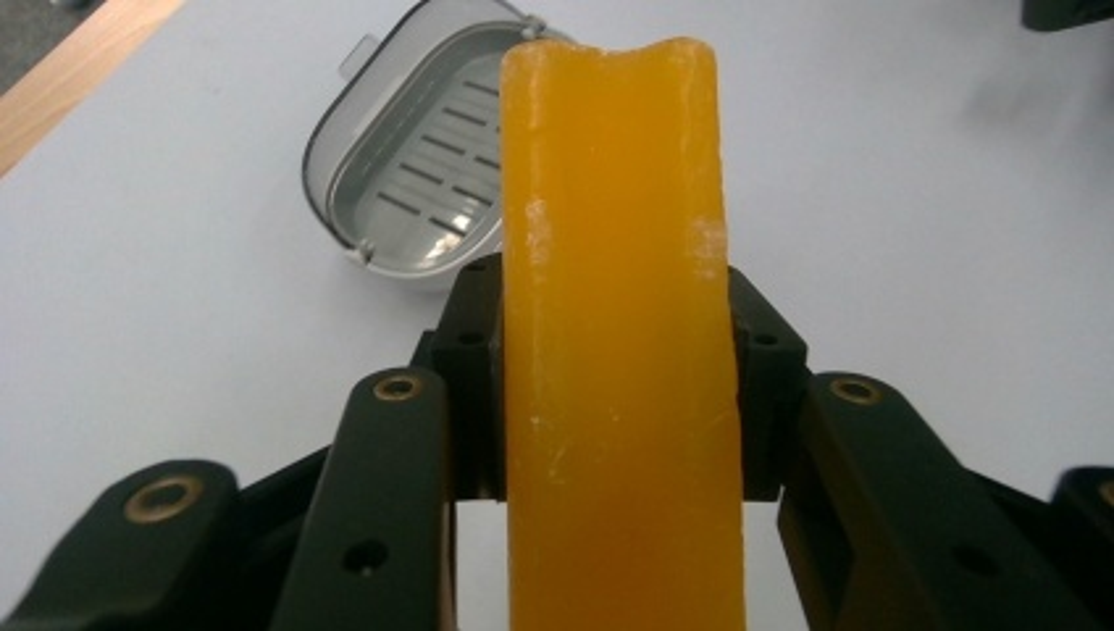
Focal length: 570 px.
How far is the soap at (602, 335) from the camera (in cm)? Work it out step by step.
Actual size ≈ 3.2 cm
Edge pixels: (505, 338), (731, 333)
Apparent size = √((731 - 505)² + (338 - 333)²) = 226 px
Distance from the camera = focal length × actual size / apparent size = 570 × 3.2 / 226 = 8.1 cm
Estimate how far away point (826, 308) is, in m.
0.257
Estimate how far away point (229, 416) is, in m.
0.251
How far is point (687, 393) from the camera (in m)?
0.079
